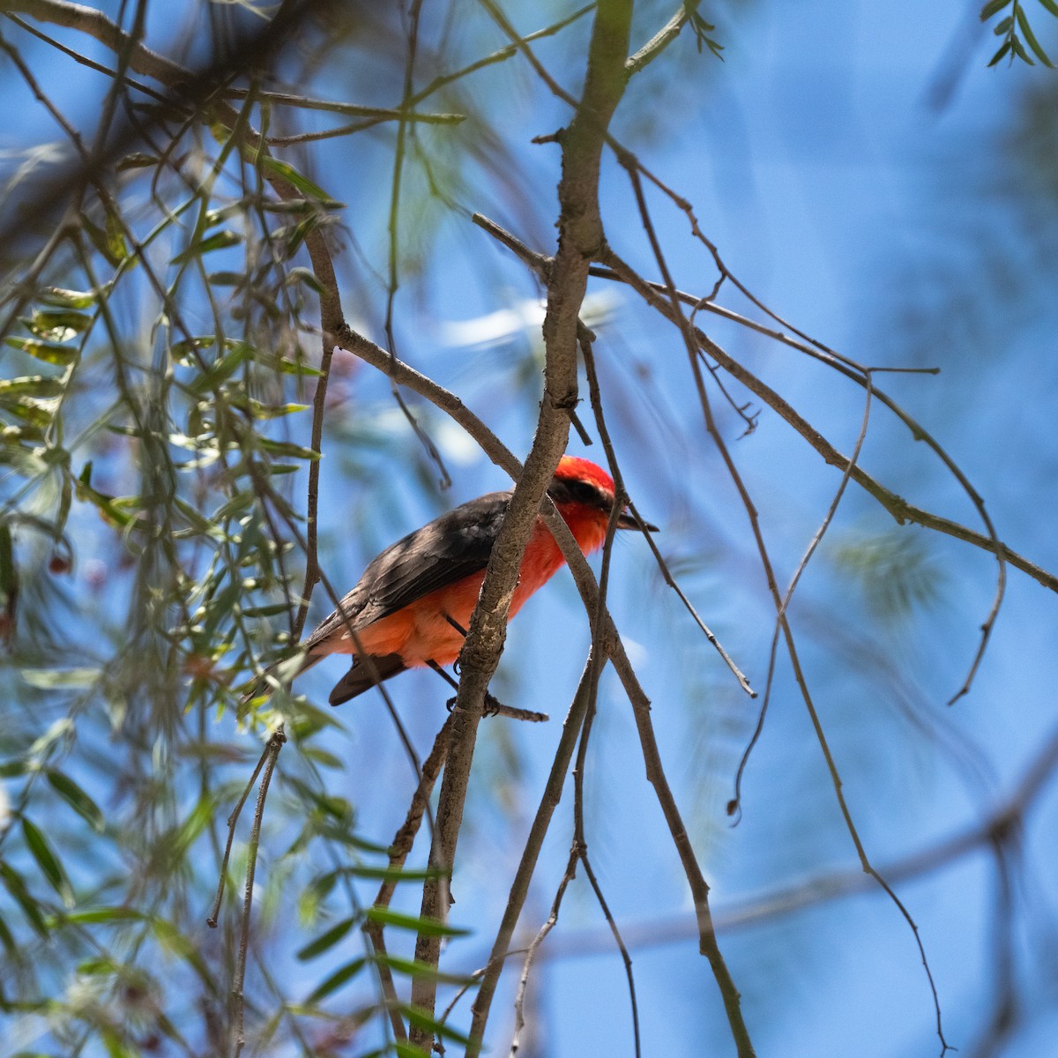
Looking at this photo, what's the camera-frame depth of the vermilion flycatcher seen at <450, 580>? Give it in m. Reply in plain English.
In camera coordinates, the vermilion flycatcher seen at <450, 580> has a depth of 0.572 meters.

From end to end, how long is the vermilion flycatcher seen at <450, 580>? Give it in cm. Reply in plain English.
The length of the vermilion flycatcher seen at <450, 580> is about 13.0 centimeters.

